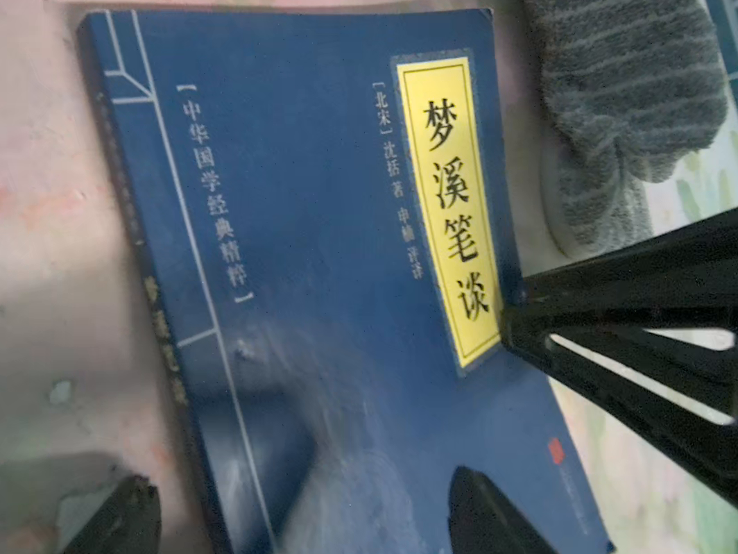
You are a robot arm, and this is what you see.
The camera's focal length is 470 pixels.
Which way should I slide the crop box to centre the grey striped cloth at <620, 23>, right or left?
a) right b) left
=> a) right
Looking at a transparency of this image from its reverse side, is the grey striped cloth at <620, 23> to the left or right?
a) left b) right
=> a) left
